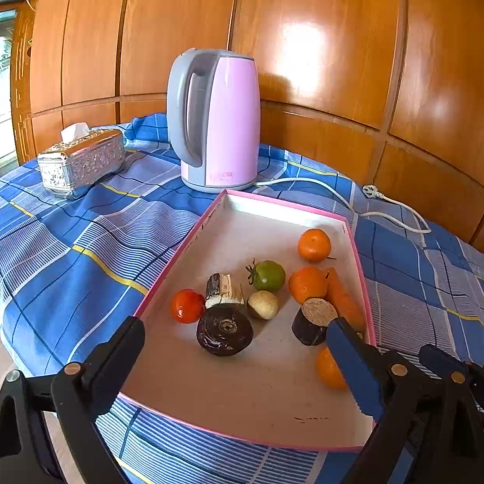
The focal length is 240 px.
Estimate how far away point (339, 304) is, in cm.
19.6
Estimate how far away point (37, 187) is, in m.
0.40
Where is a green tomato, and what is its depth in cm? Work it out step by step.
Position in the image: (268, 275)
Edges: (248, 275), (285, 275)
Apparent span = 285 - 248 = 37 px
Real span ≈ 3.5 cm
Distance from the camera = focal length · real span / apparent span = 240 · 3.5 / 37 = 22.7 cm
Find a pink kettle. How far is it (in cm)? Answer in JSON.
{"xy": [216, 120], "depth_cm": 31.9}
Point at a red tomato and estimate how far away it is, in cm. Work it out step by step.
Position in the image: (188, 305)
Edges: (187, 289), (187, 324)
Apparent span = 324 - 289 = 35 px
Real span ≈ 2.9 cm
Distance from the camera = focal length · real span / apparent span = 240 · 2.9 / 35 = 19.9 cm
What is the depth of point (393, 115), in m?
0.38
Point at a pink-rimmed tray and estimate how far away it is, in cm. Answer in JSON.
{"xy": [175, 267], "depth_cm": 22.3}
